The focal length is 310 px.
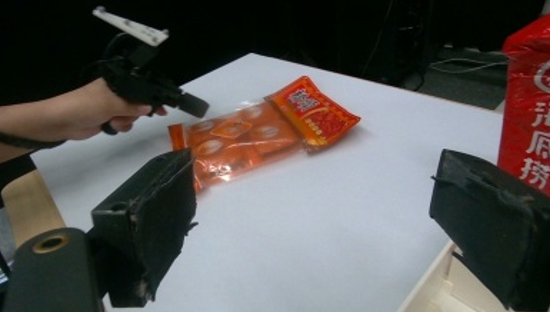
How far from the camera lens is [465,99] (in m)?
1.57

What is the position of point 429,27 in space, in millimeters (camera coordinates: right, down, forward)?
(764, -632, 1502)

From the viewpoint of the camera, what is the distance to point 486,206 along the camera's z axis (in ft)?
0.24

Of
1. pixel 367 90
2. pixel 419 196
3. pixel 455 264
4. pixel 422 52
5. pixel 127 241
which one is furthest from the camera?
pixel 422 52

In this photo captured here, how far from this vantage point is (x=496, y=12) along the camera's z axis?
5.713ft

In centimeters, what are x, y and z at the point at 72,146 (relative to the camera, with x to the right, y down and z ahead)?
(-34.7, -1.6, 53.4)

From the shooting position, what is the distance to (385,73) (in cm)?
166.9

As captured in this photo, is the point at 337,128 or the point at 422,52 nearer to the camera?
the point at 337,128

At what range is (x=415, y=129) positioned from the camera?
423 mm

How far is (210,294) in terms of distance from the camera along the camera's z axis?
28.2 cm

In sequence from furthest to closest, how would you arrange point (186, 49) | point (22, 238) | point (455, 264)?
1. point (186, 49)
2. point (22, 238)
3. point (455, 264)

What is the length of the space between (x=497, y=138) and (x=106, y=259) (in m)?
0.45

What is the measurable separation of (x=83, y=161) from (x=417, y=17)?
1.80 metres

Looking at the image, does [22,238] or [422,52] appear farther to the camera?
[422,52]

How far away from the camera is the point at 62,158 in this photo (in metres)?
0.51

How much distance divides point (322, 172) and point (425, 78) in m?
1.71

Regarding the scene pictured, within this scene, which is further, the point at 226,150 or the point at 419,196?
the point at 226,150

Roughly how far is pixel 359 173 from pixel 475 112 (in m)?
0.21

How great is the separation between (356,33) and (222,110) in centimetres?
121.3

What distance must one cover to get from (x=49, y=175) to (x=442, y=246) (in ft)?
1.76

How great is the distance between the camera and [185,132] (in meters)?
0.48

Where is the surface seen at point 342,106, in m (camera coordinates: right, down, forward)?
(0.110, -0.080, 0.502)

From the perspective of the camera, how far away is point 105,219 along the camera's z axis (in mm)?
64
